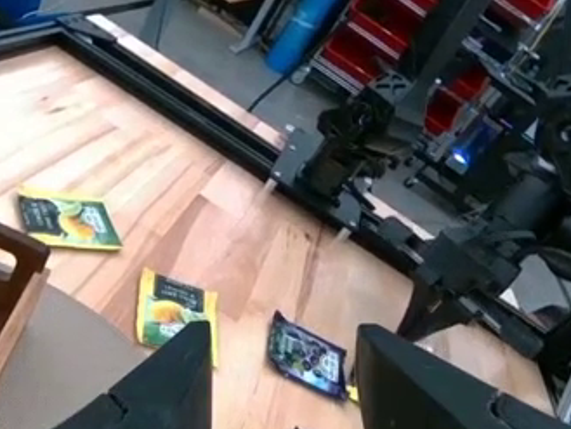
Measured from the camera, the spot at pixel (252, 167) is 27 in away.
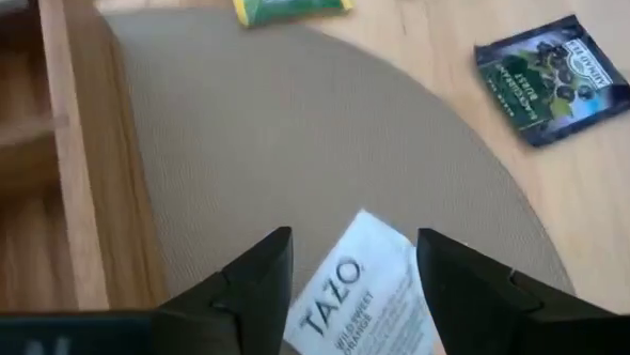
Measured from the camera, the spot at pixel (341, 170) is 7 in away.
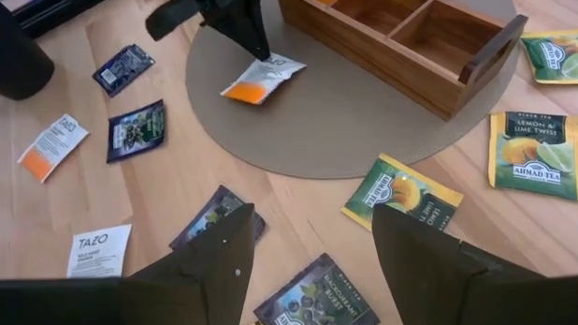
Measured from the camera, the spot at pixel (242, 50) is 15 in away.
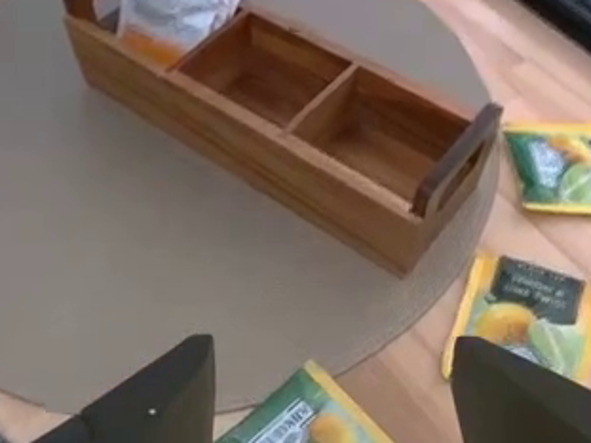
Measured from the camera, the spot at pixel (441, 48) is 16 in away.
